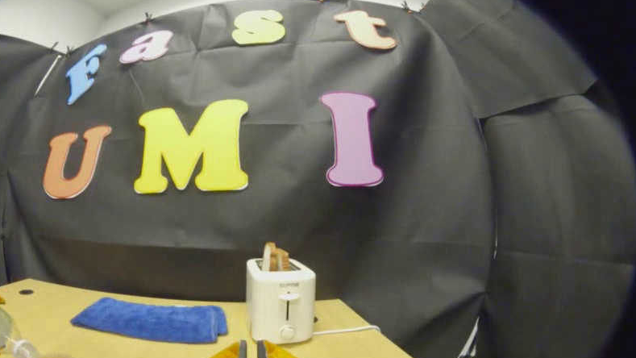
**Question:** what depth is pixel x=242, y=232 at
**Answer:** That's 68.9 centimeters.

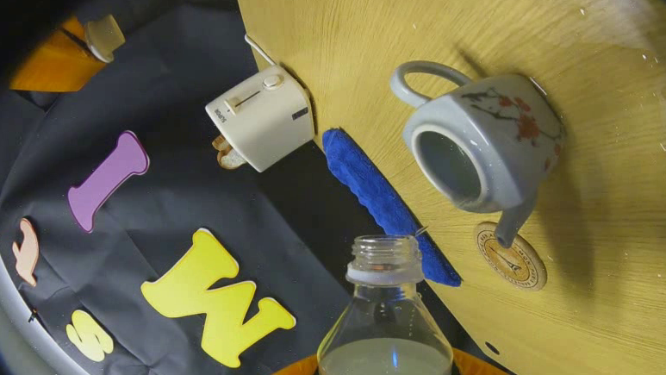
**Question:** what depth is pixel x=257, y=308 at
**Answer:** That's 53.7 centimeters.

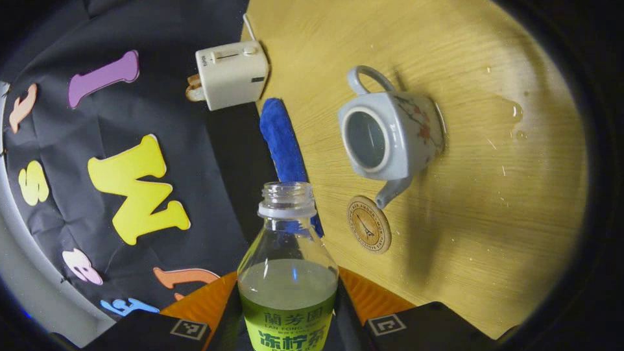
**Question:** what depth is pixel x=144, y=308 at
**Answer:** That's 45.7 centimeters.

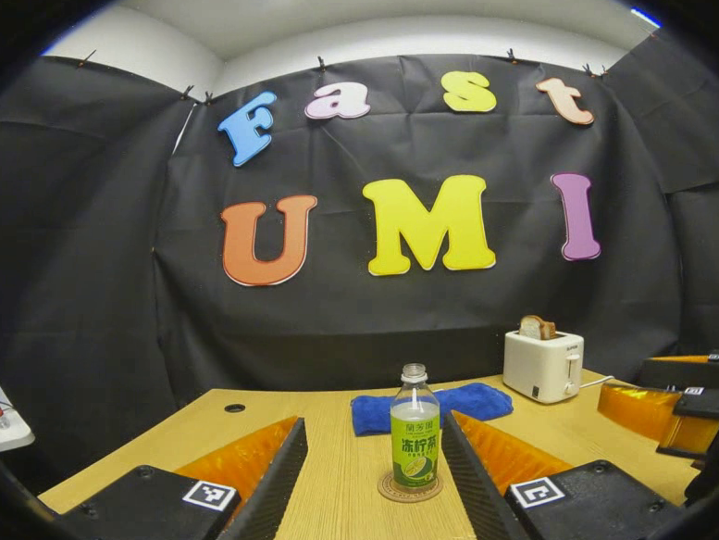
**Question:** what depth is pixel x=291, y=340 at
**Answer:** That's 71.3 centimeters.

